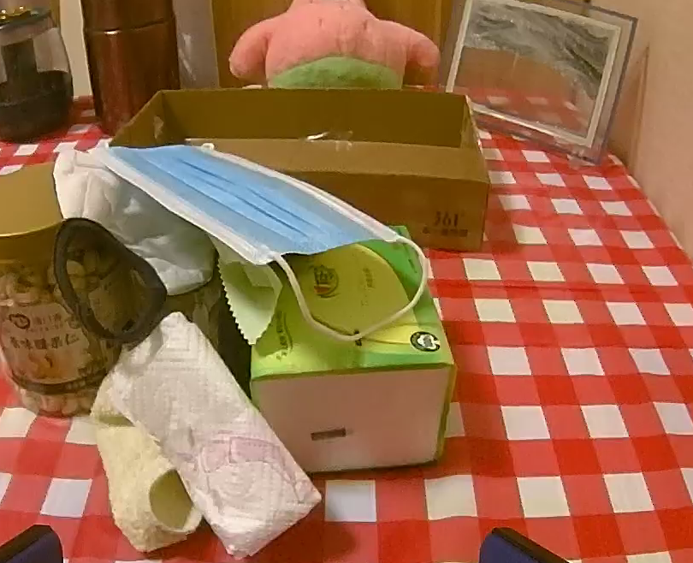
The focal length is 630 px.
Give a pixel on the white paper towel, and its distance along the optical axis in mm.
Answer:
[217, 441], 296 mm

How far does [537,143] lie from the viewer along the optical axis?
0.707 metres

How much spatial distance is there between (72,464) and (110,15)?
0.534 metres

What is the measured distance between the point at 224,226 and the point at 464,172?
0.407m

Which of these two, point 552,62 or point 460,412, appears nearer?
point 460,412

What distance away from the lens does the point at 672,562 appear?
0.293 metres

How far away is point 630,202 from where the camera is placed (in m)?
0.618

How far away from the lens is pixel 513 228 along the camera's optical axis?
0.566m

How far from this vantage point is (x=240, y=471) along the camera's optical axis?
0.287 metres

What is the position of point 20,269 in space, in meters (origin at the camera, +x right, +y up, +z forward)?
(-0.178, 0.011, 0.321)

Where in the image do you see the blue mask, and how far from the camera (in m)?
[251, 193], 0.328 m

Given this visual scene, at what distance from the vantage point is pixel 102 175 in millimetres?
338

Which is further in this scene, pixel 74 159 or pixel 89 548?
pixel 74 159

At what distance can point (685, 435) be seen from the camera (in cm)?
36.9

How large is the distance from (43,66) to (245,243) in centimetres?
63.4

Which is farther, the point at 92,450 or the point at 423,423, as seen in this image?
the point at 92,450

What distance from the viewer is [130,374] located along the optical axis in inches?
12.24

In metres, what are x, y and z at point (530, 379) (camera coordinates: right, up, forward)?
(0.122, -0.062, 0.409)

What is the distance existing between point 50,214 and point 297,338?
6.02 inches
